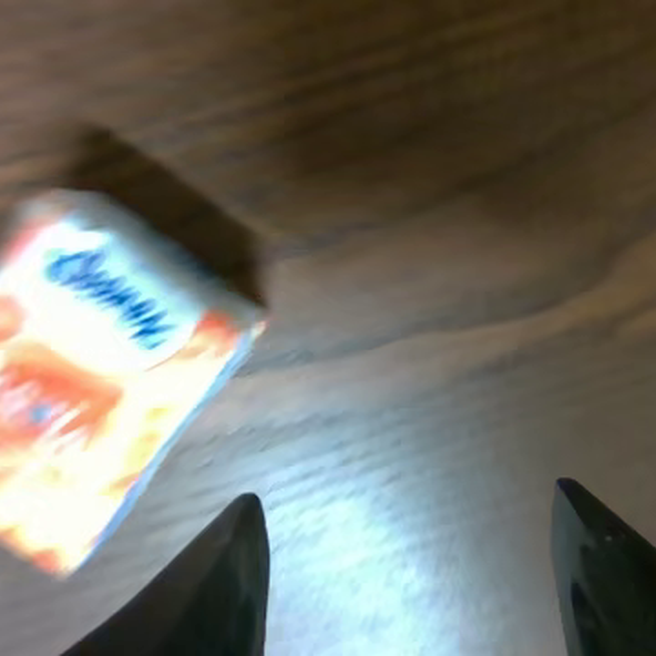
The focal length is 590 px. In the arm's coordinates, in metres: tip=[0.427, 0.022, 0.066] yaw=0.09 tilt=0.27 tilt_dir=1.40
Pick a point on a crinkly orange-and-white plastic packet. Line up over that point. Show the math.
Crinkly orange-and-white plastic packet: pixel (102, 338)
Spot straight below the gripper: (377, 404)
Error right in the picture ≈ -0.061 m
Error up in the picture ≈ 0.026 m
Picture right, in the arm's axes = (cos(yaw), sin(yaw)) = (cos(0.09), sin(0.09)) = (0.996, 0.090)
Picture up, in the arm's axes = (-sin(yaw), cos(yaw)) = (-0.090, 0.996)
Move = error right × picture right + error up × picture up = -0.061 × (0.996, 0.090) + 0.026 × (-0.090, 0.996) = (-0.063, 0.020) m
Goal = tip + move = (0.427, 0.022) + (-0.063, 0.020) = (0.364, 0.042) m
Length of the move = √((-0.063)² + 0.020²) = 0.066 m
Lined up before the move (within 0.02 m)? 0.066 ≥ 0.02, so no
